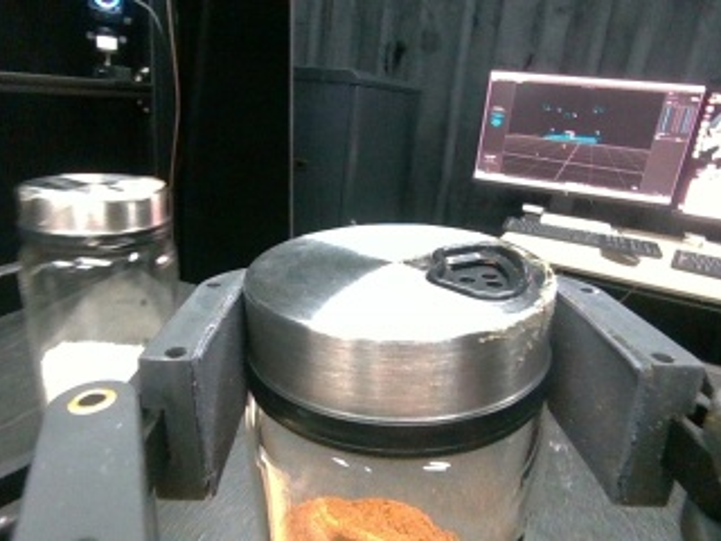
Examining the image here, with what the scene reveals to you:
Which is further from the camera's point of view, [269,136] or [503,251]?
[269,136]

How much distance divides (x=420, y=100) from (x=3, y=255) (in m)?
1.584

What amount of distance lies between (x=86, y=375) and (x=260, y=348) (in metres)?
0.139

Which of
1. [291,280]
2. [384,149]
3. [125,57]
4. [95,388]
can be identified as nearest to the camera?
[95,388]

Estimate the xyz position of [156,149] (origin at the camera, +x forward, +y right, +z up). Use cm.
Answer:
(131.2, -55.2, 32.7)

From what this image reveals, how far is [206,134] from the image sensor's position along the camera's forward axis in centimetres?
131.9

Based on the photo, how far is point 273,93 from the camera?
1.201 metres

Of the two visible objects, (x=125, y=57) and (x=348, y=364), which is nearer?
(x=348, y=364)

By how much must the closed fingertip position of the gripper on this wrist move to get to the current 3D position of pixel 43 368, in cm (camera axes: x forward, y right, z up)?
(7.9, -13.3, -3.1)

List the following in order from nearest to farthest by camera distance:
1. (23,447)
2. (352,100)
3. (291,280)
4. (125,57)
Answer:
(291,280) < (23,447) < (125,57) < (352,100)

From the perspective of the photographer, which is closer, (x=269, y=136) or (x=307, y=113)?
(x=269, y=136)

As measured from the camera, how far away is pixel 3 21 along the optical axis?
1.025 metres

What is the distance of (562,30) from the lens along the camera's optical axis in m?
1.784

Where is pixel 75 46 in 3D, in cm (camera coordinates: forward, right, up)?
(117.2, -69.5, 54.7)

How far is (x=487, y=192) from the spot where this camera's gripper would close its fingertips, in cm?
201.0

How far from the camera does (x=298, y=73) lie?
4.991ft

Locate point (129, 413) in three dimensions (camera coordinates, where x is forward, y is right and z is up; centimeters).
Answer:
(6.3, -3.0, -1.9)

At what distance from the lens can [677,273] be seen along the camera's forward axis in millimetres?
1309

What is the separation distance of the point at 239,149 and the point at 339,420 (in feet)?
4.249

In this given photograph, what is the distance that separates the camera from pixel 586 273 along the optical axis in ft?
4.322

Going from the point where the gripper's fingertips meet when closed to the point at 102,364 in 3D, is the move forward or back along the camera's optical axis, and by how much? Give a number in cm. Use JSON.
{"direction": "forward", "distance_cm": 7.4}

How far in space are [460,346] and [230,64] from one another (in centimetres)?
132.0

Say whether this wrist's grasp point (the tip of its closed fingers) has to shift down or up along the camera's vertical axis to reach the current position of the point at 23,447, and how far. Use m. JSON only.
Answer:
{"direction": "down", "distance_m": 0.065}

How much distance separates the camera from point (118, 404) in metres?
0.065

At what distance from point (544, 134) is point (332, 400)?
5.918 ft

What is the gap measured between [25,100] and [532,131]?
4.888 feet

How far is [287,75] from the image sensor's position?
1173 mm
